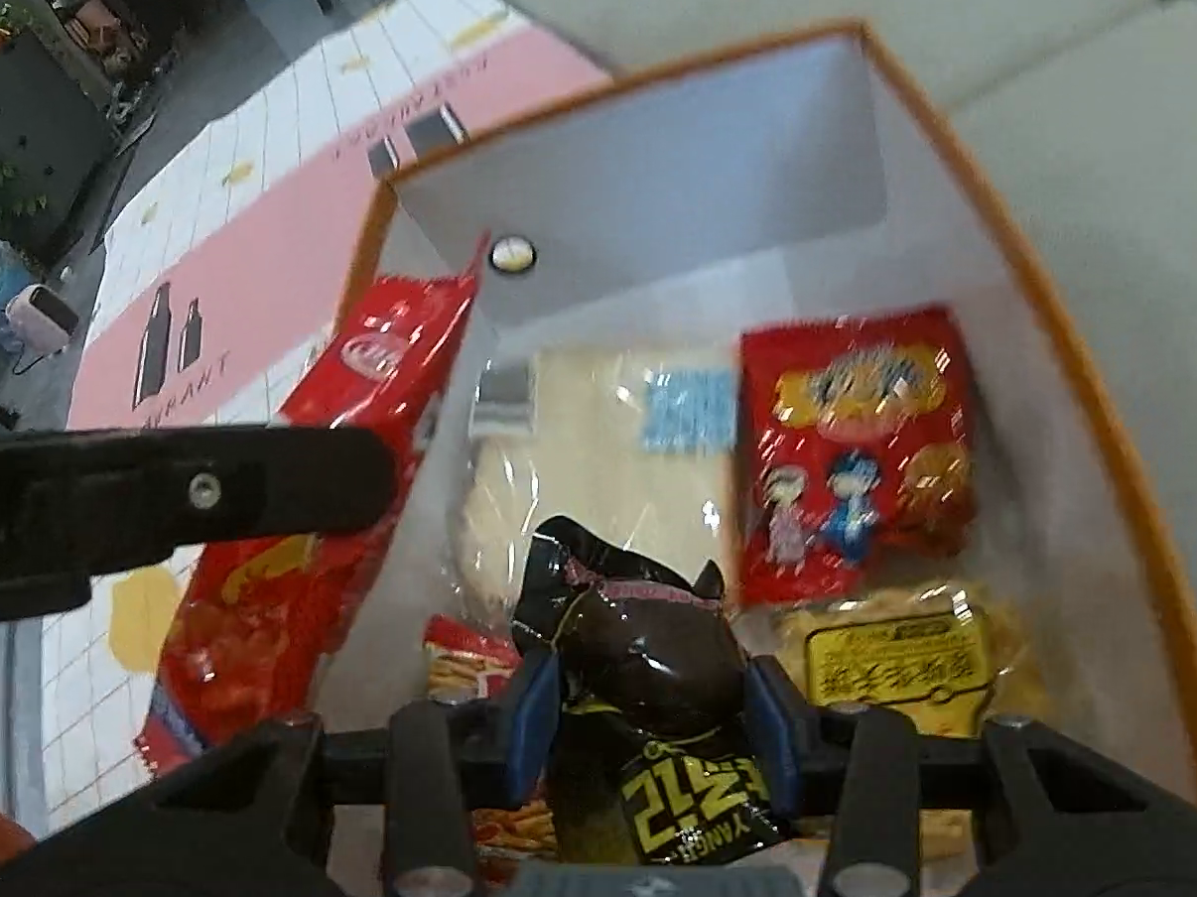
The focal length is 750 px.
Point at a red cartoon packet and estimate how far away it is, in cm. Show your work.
Pixel: (856, 410)
Edges: (745, 458), (969, 450)
Size in pixels = sqrt((969 - 745)^2 + (458 - 450)^2) = 224 px
Real size: about 7.8 cm
Depth = focal length * real size / size in pixels = 750 * 7.8 / 224 = 26.1 cm
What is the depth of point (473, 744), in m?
0.09
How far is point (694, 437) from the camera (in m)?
0.27
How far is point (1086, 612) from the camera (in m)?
0.18
